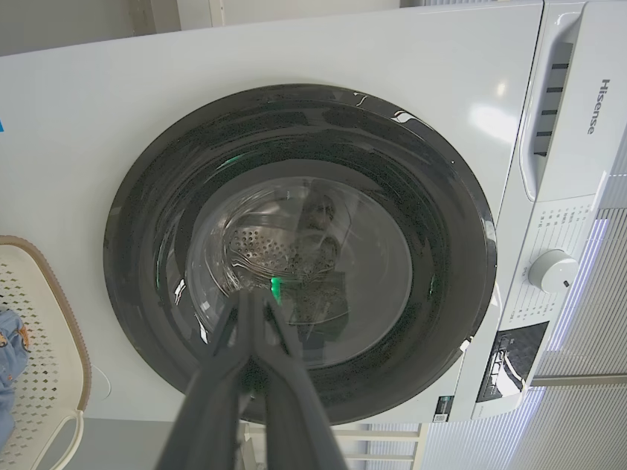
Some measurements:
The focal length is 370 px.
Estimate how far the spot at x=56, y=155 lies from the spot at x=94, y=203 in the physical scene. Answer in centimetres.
roughly 6.6 centimeters
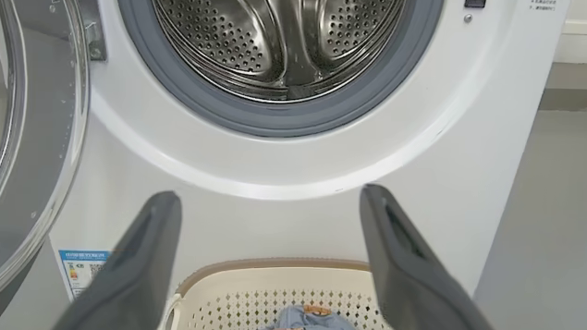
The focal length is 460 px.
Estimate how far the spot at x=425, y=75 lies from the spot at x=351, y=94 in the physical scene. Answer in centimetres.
roughly 8.1 centimeters
